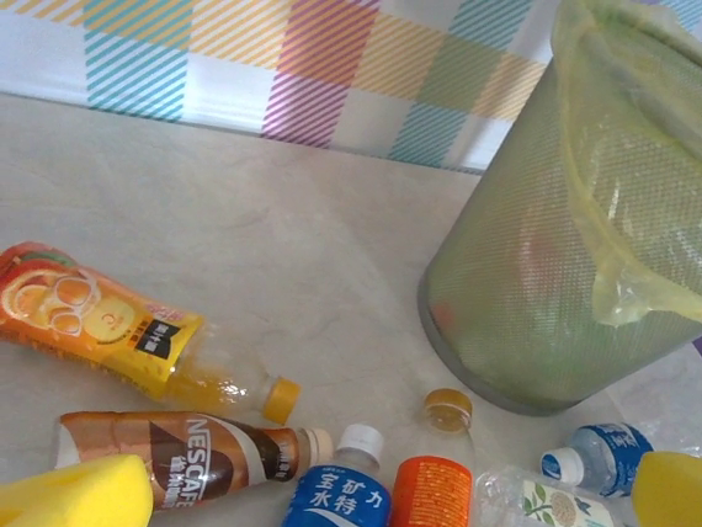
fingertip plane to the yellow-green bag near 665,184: 8 inches
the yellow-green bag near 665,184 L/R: right
